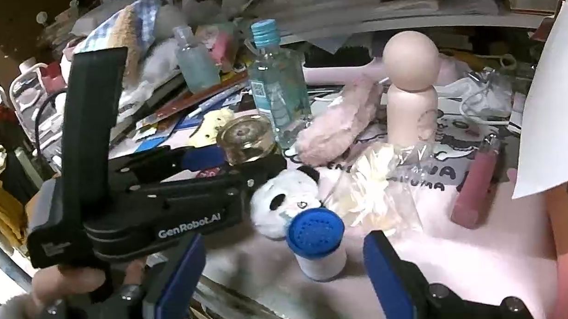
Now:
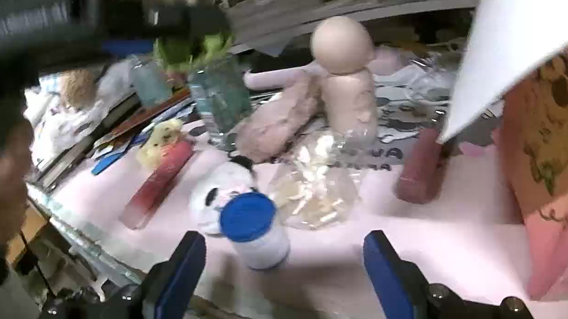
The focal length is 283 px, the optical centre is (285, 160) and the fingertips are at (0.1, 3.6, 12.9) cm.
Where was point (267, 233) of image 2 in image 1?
[336, 250]
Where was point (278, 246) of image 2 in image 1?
[340, 261]
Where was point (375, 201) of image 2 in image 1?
[429, 221]
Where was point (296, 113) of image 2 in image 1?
[358, 121]
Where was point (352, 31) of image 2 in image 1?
[424, 50]
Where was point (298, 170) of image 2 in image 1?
[359, 182]
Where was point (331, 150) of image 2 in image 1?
[391, 165]
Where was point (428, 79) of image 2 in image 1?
[481, 96]
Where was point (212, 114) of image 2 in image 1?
[271, 111]
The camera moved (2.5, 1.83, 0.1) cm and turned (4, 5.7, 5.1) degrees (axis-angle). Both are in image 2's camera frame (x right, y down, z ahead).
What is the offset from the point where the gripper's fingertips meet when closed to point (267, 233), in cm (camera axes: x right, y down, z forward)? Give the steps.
Match in image 1: (336, 250)
Lens distortion: small
Without the rotation = (336, 250) rotated by (-4, -5.7, -5.1) degrees = (317, 267)
Shift in x = 317 − 267 = 50 px
Pixels from centre = 317 − 285 = 32 px
Depth = (focal length × move right − pixels from centre × move ahead) ÷ shift = (283 × 2.5 − 32 × 0.1) ÷ 50 = (707.5 − 3.2) ÷ 50 = 704.3 ÷ 50 = 14.1 cm
Right of the camera = (x − centre x) × depth ÷ focal length = (267 − 285) × 14.1 ÷ 283 = -0.9 cm
Down from the camera = (y − centre y) × depth ÷ focal length = (233 − 160) × 14.1 ÷ 283 = 3.6 cm
Offset = (right, down, depth) − fingertips = (-0.9, 3.6, 14.1) − (0.1, 3.6, 12.9) = (-1.0, 0.0, 1.2) cm
Is that point where the fingertips would close? maybe
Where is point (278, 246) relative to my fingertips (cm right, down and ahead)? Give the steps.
Match in image 1: (340, 261)
Lens distortion: too large to triangulate
Estimated depth ≈ 14.5 cm
Right of the camera ≈ -0.4 cm
Down from the camera ≈ 4.6 cm
Offset = (right, down, depth) − fingertips = (-0.4, 4.6, 14.5) − (0.1, 3.6, 12.9) = (-0.5, 1.0, 1.6) cm
Is that point where the fingertips would close? maybe
